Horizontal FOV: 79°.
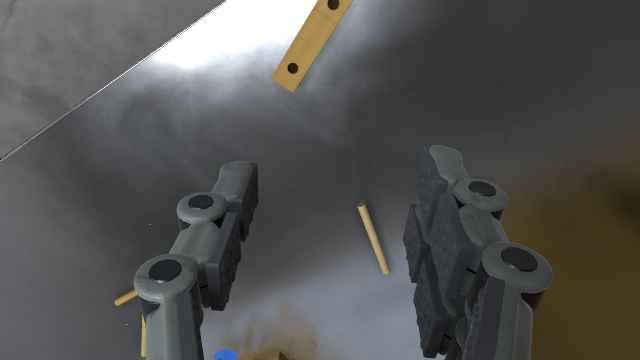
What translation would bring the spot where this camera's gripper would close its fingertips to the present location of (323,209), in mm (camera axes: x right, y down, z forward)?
(-2, 25, 274)

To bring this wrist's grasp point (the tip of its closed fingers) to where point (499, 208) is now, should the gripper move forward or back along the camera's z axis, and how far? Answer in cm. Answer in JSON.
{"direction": "back", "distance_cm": 3.7}

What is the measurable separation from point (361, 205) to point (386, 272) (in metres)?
0.097

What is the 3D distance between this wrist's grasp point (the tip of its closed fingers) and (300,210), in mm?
279

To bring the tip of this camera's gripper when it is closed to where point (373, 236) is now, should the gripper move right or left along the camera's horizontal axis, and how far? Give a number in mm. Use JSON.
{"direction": "right", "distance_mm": 53}

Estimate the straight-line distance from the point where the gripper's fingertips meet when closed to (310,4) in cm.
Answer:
22.8

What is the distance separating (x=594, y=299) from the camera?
0.461 m

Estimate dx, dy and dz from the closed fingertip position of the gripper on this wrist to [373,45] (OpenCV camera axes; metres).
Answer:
(0.040, -0.122, 0.184)

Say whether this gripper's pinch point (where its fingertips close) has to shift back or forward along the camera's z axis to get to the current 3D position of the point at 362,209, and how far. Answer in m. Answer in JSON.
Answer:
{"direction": "forward", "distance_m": 0.260}

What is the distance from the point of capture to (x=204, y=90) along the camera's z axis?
0.359m

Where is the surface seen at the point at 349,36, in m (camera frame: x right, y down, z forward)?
(0.025, -0.121, 0.327)

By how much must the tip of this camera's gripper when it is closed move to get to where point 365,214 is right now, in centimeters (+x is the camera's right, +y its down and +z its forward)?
(4.3, 2.9, 26.3)

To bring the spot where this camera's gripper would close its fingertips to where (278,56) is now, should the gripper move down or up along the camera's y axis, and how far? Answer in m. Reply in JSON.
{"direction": "up", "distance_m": 0.116}

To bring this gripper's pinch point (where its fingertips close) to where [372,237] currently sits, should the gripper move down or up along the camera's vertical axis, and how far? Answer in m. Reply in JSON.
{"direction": "down", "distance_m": 0.056}

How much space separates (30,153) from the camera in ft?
1.336

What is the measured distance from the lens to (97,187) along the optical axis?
1.392 ft

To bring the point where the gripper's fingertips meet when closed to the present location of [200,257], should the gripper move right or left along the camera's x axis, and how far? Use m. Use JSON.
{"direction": "left", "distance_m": 0.037}

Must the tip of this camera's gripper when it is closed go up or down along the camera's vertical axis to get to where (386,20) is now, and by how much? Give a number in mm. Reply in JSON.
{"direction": "up", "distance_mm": 139}
